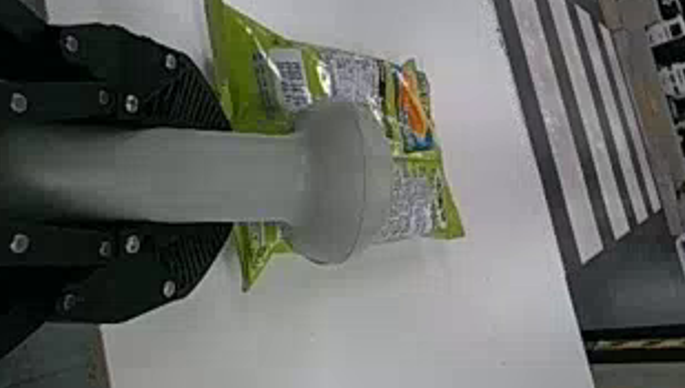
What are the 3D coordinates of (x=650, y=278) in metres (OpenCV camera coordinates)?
(2.846, 0.782, 4.254)

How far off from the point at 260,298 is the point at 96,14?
18.2 centimetres

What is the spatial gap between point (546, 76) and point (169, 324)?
352.5cm

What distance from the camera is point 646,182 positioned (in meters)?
5.08

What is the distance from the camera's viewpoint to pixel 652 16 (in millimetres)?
5659

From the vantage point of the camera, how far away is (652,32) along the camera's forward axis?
296.66 inches

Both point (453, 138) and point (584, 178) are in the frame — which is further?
point (584, 178)

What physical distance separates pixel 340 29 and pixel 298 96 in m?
0.17

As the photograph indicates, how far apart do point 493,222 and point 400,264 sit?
18.5 cm

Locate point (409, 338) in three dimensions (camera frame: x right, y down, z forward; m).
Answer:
(0.054, 0.116, 0.390)

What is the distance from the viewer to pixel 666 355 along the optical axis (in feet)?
6.26

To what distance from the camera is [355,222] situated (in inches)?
8.12

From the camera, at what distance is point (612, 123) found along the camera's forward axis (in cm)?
452.9

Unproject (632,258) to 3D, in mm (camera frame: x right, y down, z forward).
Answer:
(2468, 550, 3922)

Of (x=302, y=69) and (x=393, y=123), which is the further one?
(x=393, y=123)

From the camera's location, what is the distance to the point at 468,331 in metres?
0.46

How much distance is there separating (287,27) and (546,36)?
12.113 feet

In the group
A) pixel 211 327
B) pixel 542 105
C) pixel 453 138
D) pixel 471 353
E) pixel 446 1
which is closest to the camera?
pixel 211 327

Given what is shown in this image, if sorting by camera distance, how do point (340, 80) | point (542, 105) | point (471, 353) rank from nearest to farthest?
1. point (340, 80)
2. point (471, 353)
3. point (542, 105)

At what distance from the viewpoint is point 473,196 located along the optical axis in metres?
0.52

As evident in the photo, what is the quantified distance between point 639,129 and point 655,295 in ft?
7.57

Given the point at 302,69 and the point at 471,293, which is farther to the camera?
the point at 471,293

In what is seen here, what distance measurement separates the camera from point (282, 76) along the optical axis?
0.900 feet
